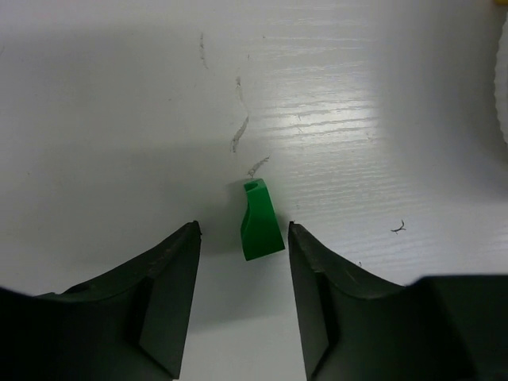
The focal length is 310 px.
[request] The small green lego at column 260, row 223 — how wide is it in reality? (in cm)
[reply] 1.6 cm
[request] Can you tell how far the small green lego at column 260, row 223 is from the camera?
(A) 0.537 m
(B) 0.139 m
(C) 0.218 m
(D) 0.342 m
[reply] B
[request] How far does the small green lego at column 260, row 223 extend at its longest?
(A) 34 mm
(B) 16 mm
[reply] A
